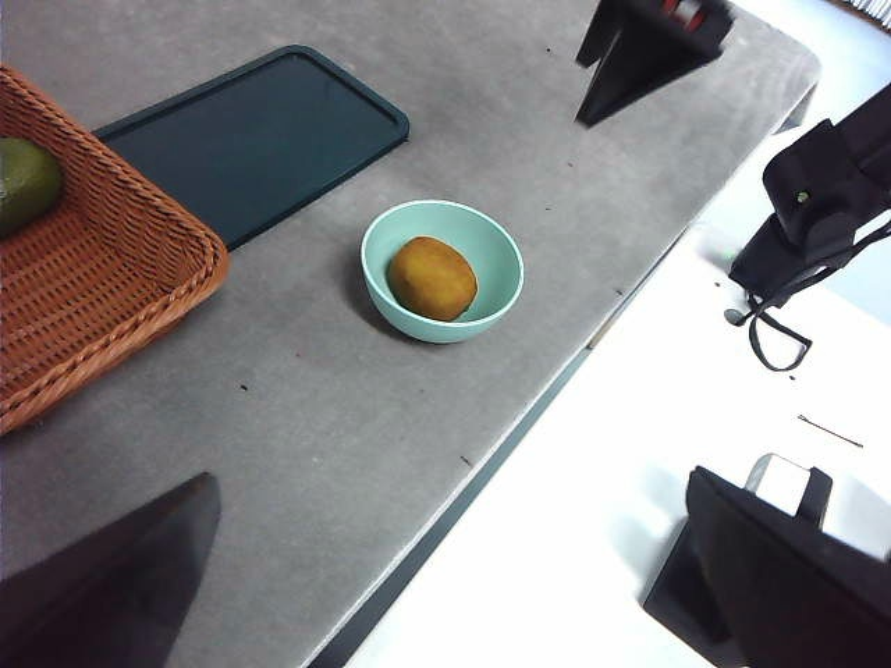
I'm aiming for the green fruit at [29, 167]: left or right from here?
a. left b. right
a
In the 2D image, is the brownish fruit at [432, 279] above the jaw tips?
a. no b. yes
b
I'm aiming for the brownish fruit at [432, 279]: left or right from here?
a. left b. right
a
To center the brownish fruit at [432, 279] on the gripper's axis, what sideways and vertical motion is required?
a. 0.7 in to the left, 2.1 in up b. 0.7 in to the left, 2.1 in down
b
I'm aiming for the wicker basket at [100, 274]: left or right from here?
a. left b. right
a
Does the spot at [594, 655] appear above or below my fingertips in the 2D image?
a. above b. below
b
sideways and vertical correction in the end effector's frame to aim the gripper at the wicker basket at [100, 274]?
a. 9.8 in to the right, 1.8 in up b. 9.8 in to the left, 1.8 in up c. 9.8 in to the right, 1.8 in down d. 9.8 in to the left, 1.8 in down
d
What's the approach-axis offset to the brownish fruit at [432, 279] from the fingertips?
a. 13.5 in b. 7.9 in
a
